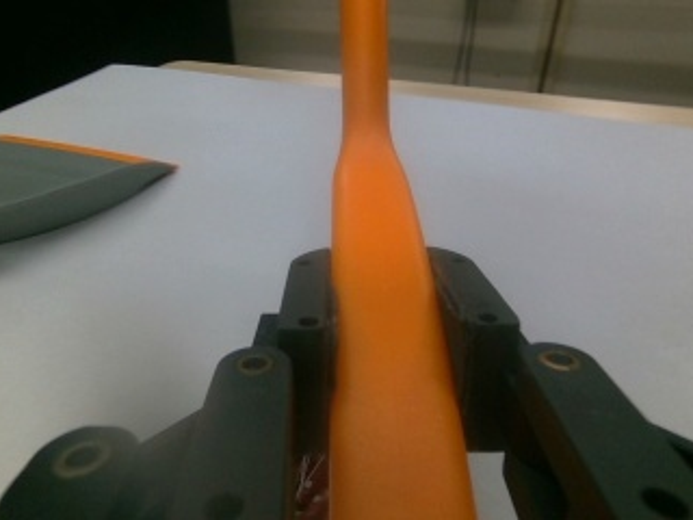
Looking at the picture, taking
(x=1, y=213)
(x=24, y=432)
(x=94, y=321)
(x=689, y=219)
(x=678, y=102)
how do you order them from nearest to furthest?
(x=24, y=432) → (x=94, y=321) → (x=1, y=213) → (x=689, y=219) → (x=678, y=102)

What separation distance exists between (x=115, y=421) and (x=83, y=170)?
218mm

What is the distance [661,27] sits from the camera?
121.3cm

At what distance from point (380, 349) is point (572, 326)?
0.500 feet

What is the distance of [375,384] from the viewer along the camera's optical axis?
0.260ft

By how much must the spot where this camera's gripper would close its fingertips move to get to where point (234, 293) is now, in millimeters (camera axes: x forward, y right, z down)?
(113, -60, 10)

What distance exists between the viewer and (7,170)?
0.331 metres

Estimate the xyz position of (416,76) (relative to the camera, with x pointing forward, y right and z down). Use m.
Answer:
(1.455, 0.217, -0.565)

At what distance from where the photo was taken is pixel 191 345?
20.1 centimetres

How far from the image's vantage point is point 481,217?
0.271 m

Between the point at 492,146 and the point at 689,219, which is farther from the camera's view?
the point at 492,146

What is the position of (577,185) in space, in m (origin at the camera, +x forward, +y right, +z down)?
(0.296, 0.144, -0.047)

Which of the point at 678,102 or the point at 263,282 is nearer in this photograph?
the point at 263,282

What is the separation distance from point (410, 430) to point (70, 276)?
0.227 meters

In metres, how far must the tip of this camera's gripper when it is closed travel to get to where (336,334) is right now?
0.028

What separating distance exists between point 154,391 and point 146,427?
0.016 m

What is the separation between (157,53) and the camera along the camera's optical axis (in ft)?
3.840

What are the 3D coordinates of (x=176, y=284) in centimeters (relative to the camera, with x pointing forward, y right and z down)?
(23.3, -8.5, 1.2)

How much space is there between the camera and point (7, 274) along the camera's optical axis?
0.243 meters

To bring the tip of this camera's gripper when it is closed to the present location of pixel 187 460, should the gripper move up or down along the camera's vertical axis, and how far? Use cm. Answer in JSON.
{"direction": "down", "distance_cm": 1.7}

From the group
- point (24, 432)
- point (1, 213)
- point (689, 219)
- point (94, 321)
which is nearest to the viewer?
point (24, 432)

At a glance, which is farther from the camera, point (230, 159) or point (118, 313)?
point (230, 159)

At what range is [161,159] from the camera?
34.4 cm

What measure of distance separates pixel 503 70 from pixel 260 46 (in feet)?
2.569

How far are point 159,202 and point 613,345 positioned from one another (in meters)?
0.260

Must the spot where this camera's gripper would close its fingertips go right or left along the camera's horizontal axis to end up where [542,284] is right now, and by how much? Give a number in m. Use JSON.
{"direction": "right", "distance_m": 0.087}

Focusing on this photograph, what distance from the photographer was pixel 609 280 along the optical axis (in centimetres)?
22.6
